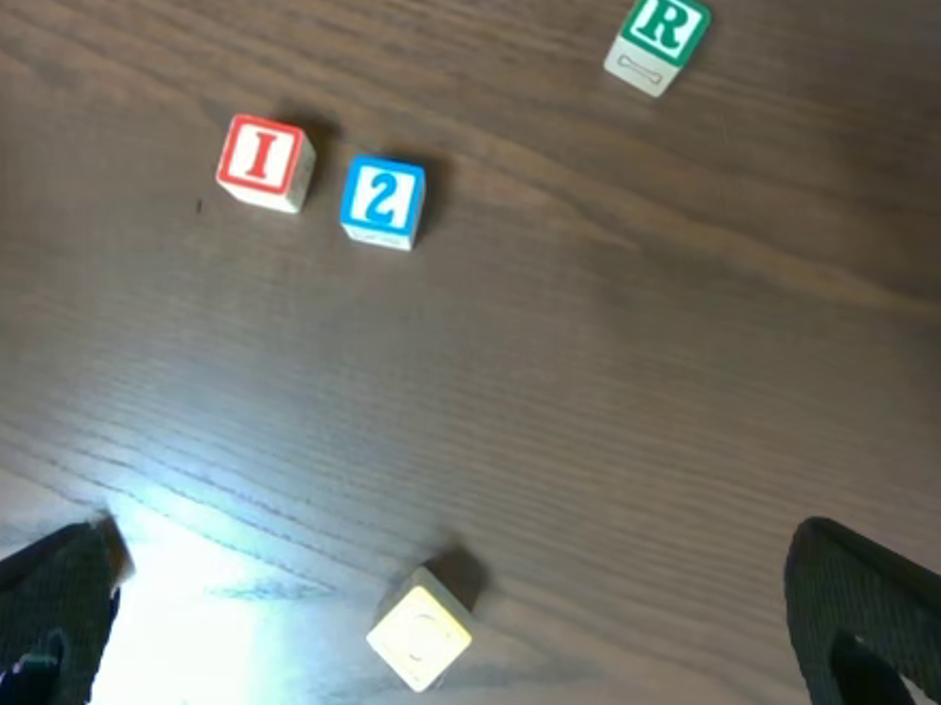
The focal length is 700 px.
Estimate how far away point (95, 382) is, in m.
0.307
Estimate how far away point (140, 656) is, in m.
0.296
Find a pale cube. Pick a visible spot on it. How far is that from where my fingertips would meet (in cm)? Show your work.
Where the fingertips would meet: at (435, 577), depth ≈ 9.5 cm
Pale cube: at (425, 631), depth ≈ 26.6 cm
Forward = object depth - fingertip depth = 26.6 - 9.5 = 17.1 cm
Right of the fingertips ≈ -0.4 cm
Down from the fingertips ≈ 8.4 cm
Straight-line distance = √(forward² + right² + down²) = √(17.1² + (-0.4)² + 8.4²) = 19.1 cm
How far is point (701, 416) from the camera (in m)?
0.302
